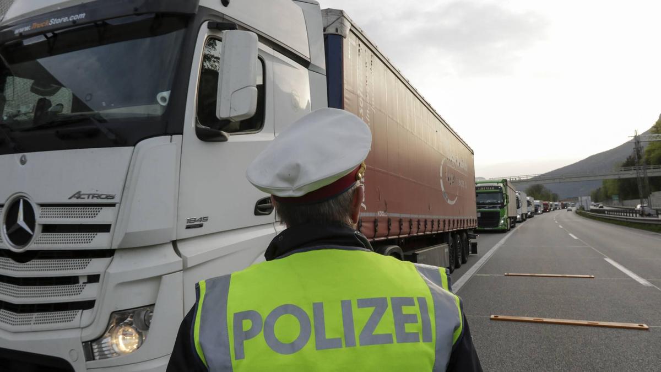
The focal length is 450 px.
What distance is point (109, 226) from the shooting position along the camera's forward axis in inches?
91.2

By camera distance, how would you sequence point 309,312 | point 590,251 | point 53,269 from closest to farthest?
point 309,312 → point 53,269 → point 590,251

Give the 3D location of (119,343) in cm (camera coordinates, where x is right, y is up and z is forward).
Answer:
(-107, -80, 226)

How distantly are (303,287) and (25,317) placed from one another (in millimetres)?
2007

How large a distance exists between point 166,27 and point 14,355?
80.1 inches

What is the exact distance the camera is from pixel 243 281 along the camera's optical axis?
1211mm

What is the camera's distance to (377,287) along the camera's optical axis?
119cm

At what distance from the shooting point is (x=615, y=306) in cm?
668

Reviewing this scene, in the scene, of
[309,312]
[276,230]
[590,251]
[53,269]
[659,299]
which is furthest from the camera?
[590,251]

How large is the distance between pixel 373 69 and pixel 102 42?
3569mm

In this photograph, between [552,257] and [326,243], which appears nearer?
[326,243]

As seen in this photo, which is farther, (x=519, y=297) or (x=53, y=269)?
(x=519, y=297)

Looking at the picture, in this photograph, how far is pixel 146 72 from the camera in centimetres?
268

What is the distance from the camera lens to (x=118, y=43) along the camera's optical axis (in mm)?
2758

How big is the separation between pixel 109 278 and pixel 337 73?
2984 mm

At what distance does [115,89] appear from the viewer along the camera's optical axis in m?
2.66

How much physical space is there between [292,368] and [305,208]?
46cm

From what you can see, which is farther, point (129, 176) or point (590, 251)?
point (590, 251)

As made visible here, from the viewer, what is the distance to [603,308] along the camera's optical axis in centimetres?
659

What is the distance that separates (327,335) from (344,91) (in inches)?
144

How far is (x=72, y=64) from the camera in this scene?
2775 millimetres

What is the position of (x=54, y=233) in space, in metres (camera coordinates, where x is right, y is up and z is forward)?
(-1.44, -0.25, 2.33)

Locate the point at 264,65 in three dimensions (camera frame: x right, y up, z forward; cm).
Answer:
(-49, 89, 330)
